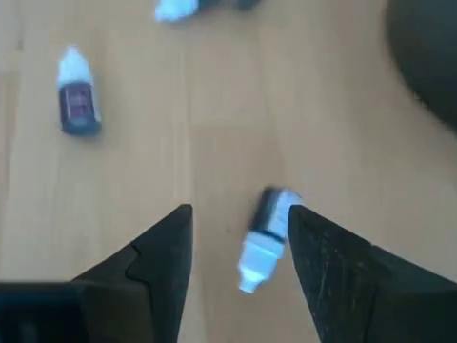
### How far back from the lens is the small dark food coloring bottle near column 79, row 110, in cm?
Depth: 15.0 cm.

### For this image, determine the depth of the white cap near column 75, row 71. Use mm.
Somewhere near 157 mm.

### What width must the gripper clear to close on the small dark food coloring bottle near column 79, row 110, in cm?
Approximately 1.7 cm.

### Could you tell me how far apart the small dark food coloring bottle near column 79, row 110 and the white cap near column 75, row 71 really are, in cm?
That's roughly 2.3 cm.

